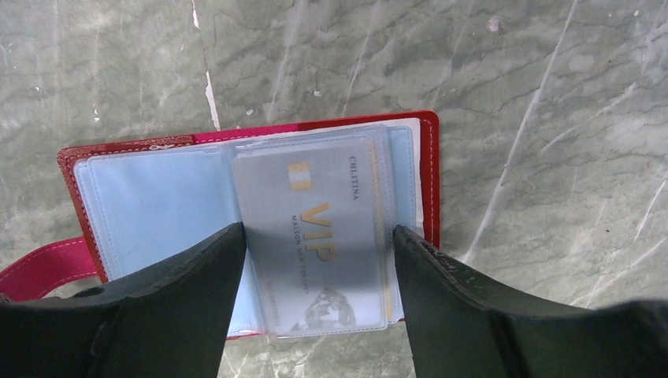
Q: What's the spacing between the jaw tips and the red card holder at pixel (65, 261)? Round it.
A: Roughly 0.12 metres.
